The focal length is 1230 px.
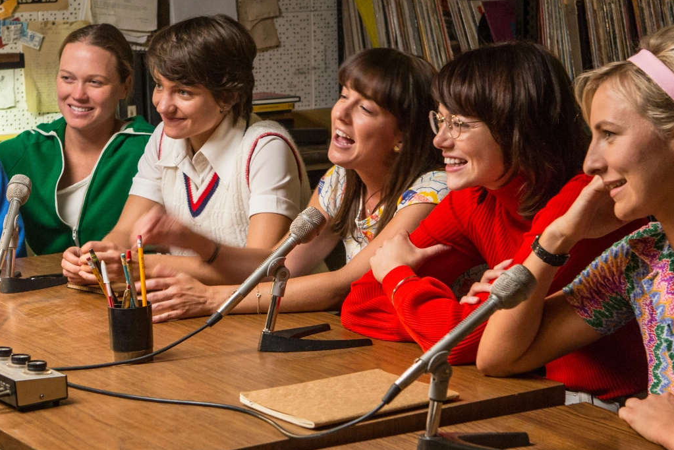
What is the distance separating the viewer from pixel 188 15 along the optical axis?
13.7 ft

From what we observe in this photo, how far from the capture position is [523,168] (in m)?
2.03

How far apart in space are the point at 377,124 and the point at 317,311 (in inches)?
14.9

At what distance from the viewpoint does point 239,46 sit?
2713 millimetres

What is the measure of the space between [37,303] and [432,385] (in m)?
1.13

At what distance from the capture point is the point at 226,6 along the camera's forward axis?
4255 millimetres

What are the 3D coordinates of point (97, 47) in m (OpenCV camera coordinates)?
(-0.58, -0.43, 2.99)

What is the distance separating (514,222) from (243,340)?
504 mm

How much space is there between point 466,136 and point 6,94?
2.25 m

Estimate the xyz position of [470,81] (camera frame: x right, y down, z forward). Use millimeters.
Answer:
(220, -236, 2050)

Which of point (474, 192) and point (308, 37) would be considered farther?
point (308, 37)

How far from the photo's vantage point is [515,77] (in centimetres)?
202

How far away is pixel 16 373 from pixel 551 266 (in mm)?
755

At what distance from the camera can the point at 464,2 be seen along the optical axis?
3.85 meters

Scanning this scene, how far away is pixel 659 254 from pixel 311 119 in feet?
9.05

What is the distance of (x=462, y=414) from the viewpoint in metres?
1.66

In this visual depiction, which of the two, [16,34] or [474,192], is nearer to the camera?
[474,192]

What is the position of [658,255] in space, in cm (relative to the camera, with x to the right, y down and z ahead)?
(43, 4, 168)

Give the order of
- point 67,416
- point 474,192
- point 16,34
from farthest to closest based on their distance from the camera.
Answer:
point 16,34
point 474,192
point 67,416

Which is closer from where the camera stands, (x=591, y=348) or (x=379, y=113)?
(x=591, y=348)

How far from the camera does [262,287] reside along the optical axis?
2.36m

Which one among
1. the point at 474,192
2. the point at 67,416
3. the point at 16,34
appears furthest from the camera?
the point at 16,34

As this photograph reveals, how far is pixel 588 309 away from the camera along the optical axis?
1.79 metres
